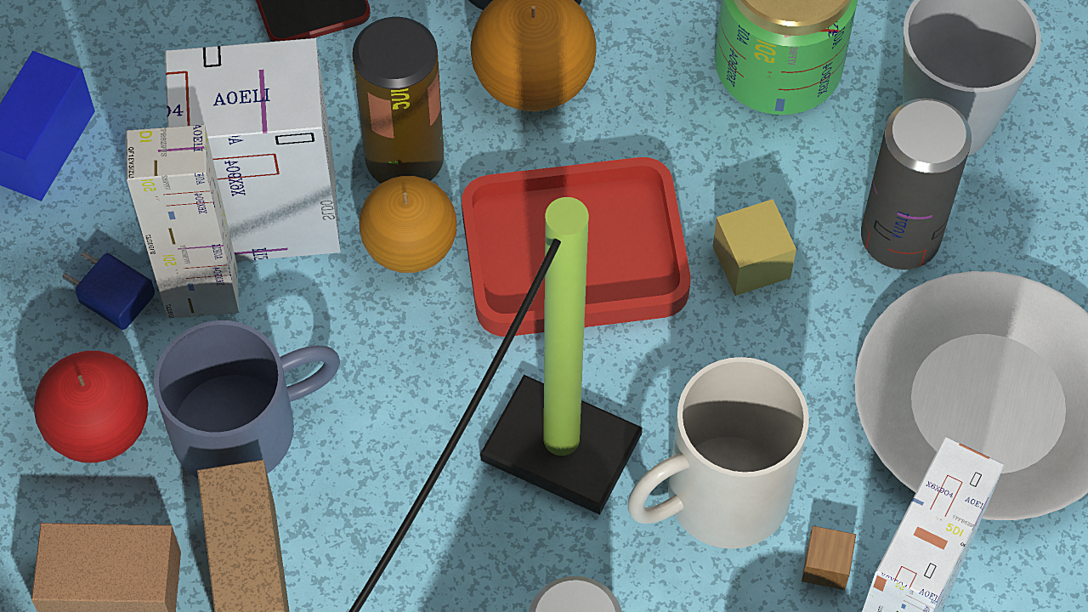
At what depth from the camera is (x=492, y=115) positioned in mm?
1662

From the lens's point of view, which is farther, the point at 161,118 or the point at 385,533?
the point at 161,118

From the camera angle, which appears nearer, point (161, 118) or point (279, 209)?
point (279, 209)

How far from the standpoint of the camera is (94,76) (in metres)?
1.68

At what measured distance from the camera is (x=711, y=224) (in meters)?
1.62

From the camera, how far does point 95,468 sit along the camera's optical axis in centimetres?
154.2

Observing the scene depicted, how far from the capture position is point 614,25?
5.563 ft

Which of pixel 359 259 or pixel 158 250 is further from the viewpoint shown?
pixel 359 259

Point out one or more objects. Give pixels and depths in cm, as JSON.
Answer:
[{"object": "block", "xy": [829, 558], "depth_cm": 148.8}, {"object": "box", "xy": [183, 219], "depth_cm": 147.8}]

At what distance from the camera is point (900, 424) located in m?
1.55

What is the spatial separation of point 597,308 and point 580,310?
0.21 meters

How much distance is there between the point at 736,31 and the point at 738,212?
0.392 ft

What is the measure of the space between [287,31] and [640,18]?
0.24m

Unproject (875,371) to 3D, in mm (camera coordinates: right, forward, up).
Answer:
(210, 1558, -41)

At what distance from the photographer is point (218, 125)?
4.834 feet

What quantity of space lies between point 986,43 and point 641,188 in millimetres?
248

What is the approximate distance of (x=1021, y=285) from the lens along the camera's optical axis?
5.194 feet

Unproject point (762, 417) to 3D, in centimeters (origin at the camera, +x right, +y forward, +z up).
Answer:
(13.4, 151.2, -6.9)
